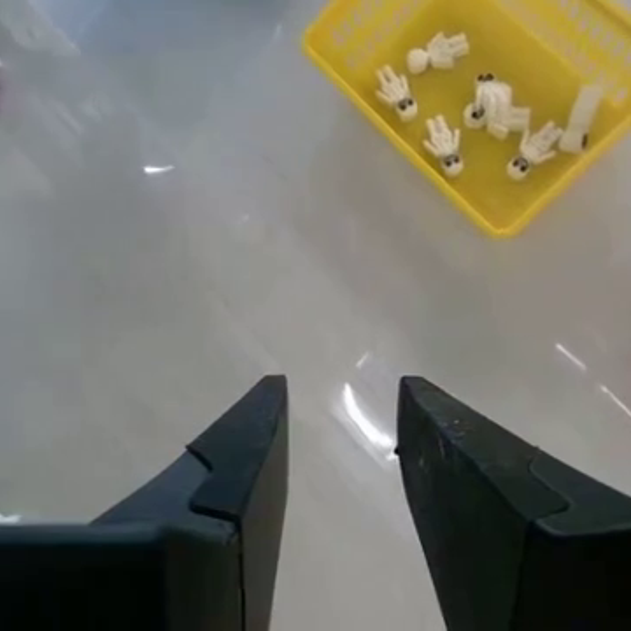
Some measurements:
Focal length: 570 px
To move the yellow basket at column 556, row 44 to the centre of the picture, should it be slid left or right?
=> left
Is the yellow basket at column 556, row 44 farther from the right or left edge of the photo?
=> left
